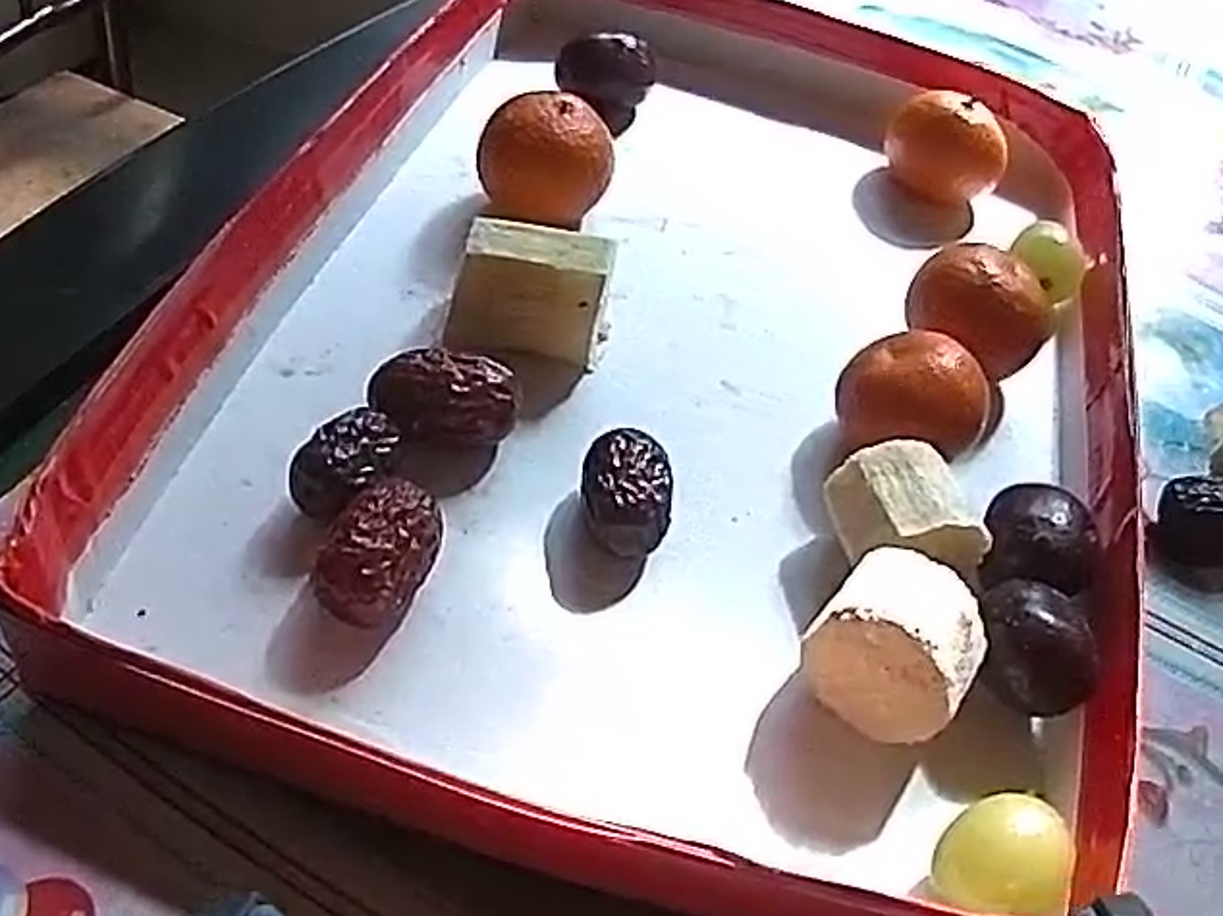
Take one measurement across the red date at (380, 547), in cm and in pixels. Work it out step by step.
True size ≈ 2.9 cm
Endpoints: (336, 615), (421, 487)
Size in pixels = √((421 − 336)² + (615 − 487)²) = 154 px
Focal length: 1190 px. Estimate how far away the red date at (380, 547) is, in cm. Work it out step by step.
Distance from the camera = focal length × true size ÷ size in pixels = 1190 × 2.9 ÷ 154 = 22.4 cm
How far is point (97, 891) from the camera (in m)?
0.179
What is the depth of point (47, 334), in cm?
26.2
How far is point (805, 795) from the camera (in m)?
0.217
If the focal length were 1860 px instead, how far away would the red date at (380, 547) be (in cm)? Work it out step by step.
Distance from the camera = focal length × true size ÷ size in pixels = 1860 × 2.9 ÷ 154 = 35.0 cm
